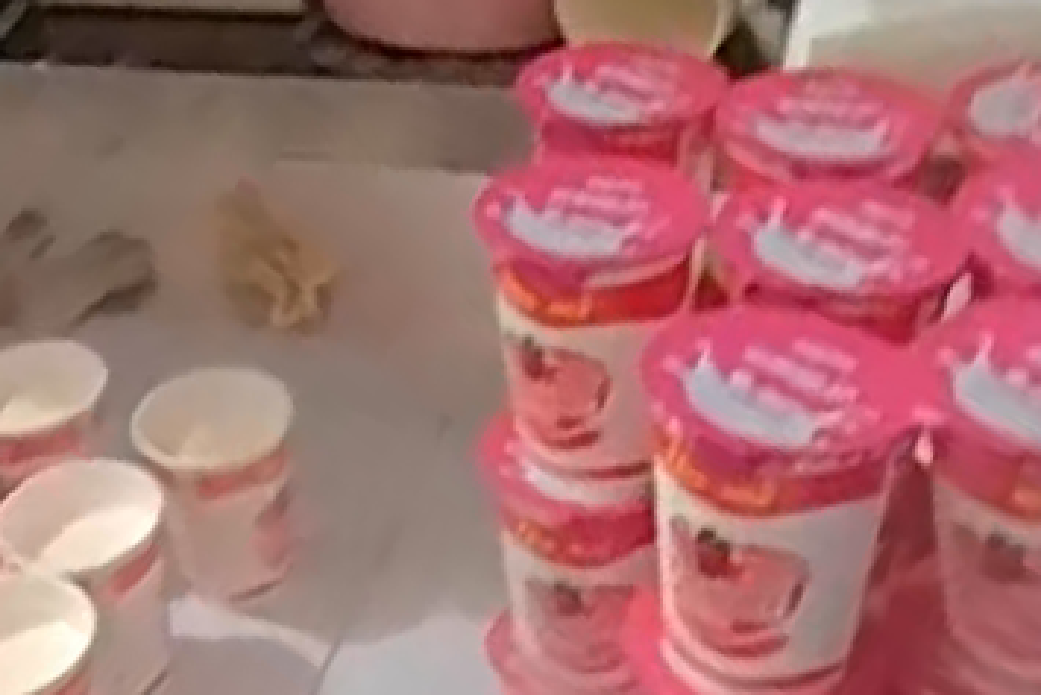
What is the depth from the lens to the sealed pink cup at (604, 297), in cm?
57.5
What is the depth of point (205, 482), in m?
0.77
